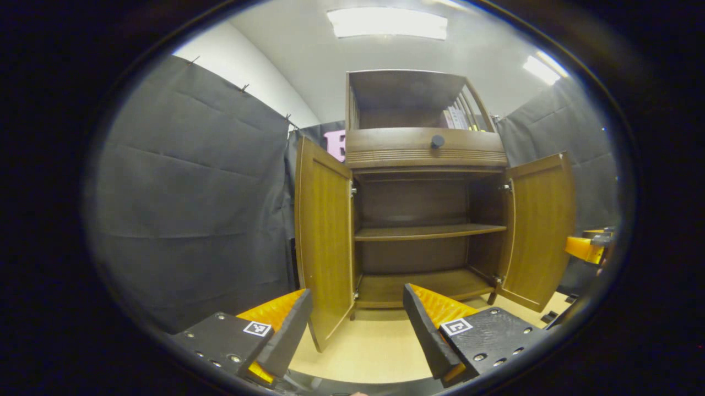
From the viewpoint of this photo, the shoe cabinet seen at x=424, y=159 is 57.1 centimetres away.
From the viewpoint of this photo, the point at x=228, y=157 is 95.8 centimetres away.
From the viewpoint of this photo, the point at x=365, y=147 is 60.2 centimetres away.
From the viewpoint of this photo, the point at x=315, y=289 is 34.0 centimetres away.
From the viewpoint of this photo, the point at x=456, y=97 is 78.4 centimetres away.
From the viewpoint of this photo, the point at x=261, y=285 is 107.7 centimetres away.
